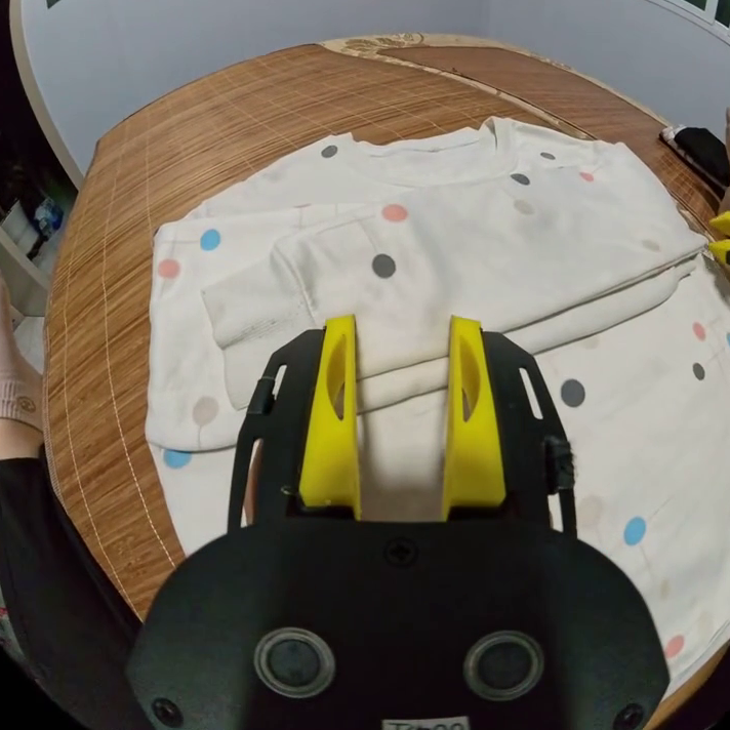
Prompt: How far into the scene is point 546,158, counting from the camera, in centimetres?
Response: The depth is 30.4 cm.

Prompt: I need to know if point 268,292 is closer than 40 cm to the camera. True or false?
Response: true

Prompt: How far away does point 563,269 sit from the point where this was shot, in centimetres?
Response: Around 21.9 cm.

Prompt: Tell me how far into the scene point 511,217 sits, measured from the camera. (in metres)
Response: That's 0.248 m.

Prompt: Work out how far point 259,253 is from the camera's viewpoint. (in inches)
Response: It's about 10.0 in away.

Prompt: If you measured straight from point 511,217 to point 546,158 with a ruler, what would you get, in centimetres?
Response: 20.4 cm or so.

